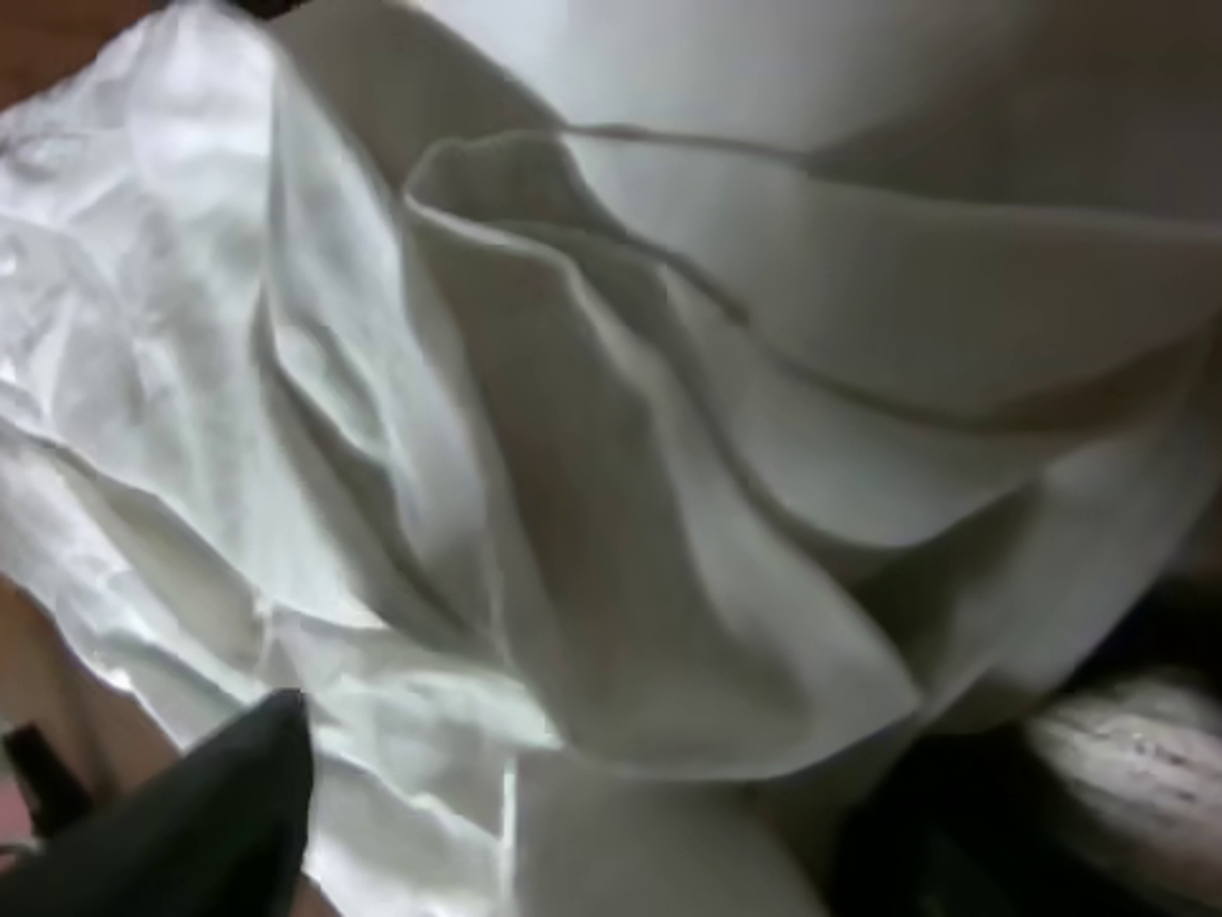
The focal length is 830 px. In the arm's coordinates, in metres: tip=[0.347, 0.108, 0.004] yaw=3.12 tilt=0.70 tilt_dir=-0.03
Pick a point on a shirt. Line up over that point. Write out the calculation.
Shirt: at (612, 510)
Going straight down, the gripper lands at: (669, 677)
Gap right in the picture ≈ 0.000 m
Gap up in the picture ≈ 0.030 m
Picture right, in the arm's axes = (cos(yaw), sin(yaw)) = (cos(3.12), sin(3.12)) = (-1.000, 0.022)
Picture up, in the arm's axes = (-sin(yaw), cos(yaw)) = (-0.022, -1.000)
Move = gap right × picture right + gap up × picture up = 0.000 × (-1.000, 0.022) + 0.030 × (-0.022, -1.000) = (-0.001, -0.030) m
New position = tip + move = (0.347, 0.108) + (-0.001, -0.030) = (0.346, 0.078) m
Distance to move = √((-0.001)² + (-0.030)²) = 0.030 m
Lined up already (within 0.02 m)? 0.030 ≥ 0.02, so no
